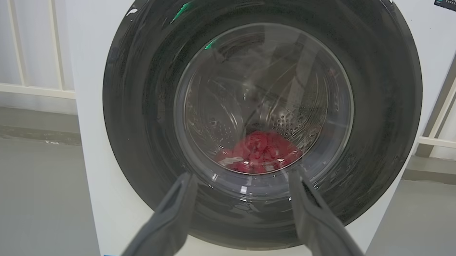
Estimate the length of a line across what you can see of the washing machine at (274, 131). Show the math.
Real span ≈ 51.6 cm
Edges: (81, 131), (419, 131)
Span in pixels = 419 − 81 = 338 px
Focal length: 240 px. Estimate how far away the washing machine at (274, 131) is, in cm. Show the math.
Depth = focal length × real span / span in pixels = 240 × 51.6 / 338 = 36.6 cm
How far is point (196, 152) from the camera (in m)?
0.42
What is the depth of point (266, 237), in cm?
41.1
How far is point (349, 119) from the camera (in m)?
0.37
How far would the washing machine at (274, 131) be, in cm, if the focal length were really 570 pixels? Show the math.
Depth = focal length × real span / span in pixels = 570 × 51.6 / 338 = 87.0 cm
